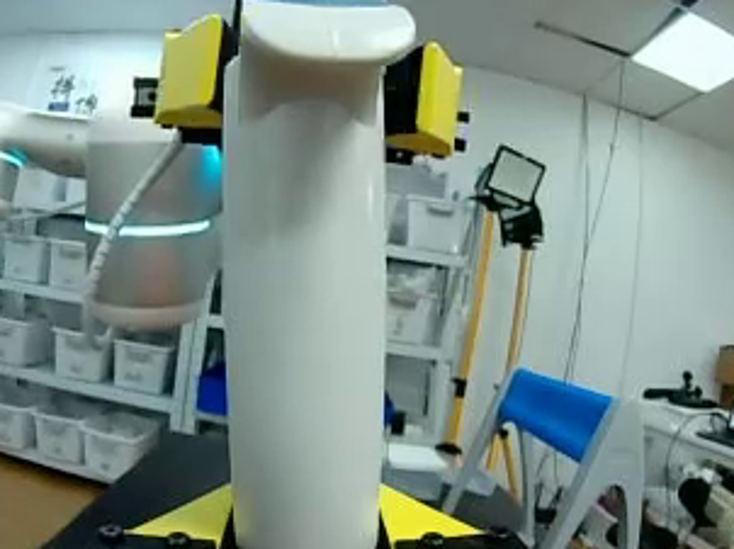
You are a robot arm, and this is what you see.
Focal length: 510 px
Prompt: Estimate the camera's range to the spot at pixel <531, 236>.
Response: Roughly 2.35 m.

Prompt: How far would I have to move to get from the spot at pixel <516, 334> to the spot at pixel <640, 385> in a straight line?
Response: It's about 1.21 m.

Prompt: Guess how far the spot at pixel <183, 27> is from the lens.
Response: Around 2.76 m.

Prompt: distance camera the spot at pixel <497, 297>
Response: Roughly 2.80 m.

